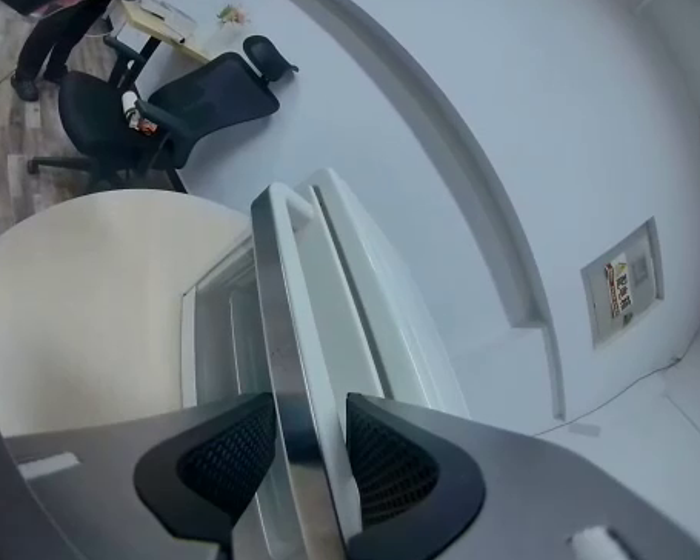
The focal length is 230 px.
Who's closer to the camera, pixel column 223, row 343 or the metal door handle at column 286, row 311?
the metal door handle at column 286, row 311
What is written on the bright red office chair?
The office chair is black, not red.
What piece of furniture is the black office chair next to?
A desk.
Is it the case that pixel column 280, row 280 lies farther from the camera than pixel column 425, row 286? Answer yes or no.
no
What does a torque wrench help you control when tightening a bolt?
How much turning force is applied.
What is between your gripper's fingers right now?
A long handle with a shiny metallic face is between my gripper's fingers.
